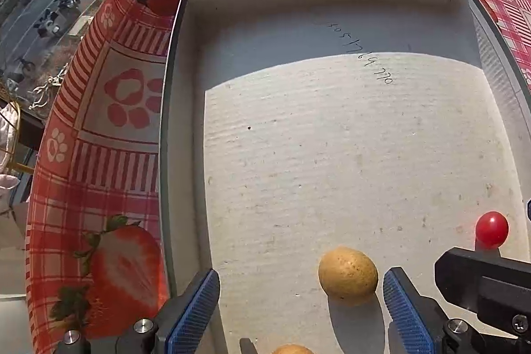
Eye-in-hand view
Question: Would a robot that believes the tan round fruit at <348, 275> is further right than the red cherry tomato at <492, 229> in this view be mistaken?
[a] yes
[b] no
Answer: a

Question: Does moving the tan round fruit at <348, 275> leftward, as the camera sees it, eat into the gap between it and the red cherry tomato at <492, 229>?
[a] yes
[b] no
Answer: b

